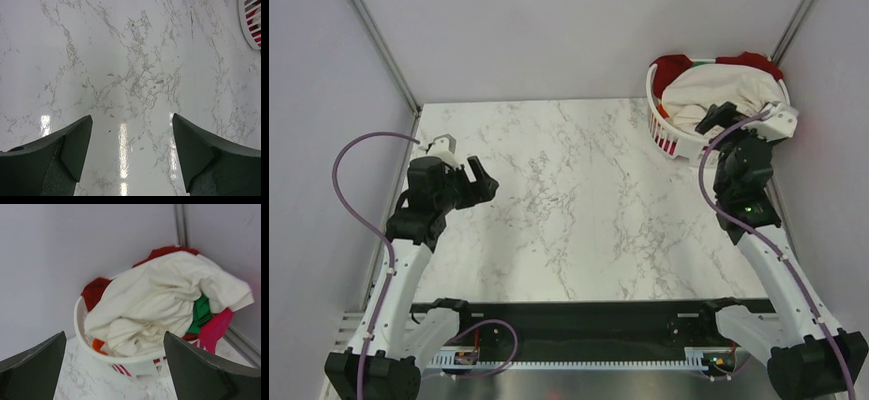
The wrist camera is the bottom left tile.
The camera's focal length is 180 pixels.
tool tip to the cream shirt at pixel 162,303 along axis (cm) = 14
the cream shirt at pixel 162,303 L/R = right
